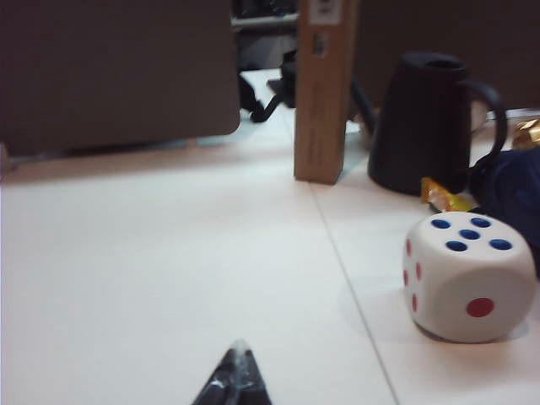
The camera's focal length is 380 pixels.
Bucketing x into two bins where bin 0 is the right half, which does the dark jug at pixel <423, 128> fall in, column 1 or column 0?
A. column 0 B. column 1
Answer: A
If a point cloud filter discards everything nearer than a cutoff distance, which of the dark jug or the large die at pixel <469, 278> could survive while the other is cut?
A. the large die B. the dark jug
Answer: B
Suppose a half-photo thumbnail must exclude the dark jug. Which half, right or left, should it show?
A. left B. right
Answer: A
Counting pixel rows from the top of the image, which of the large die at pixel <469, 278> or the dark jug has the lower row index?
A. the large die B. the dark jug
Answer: B
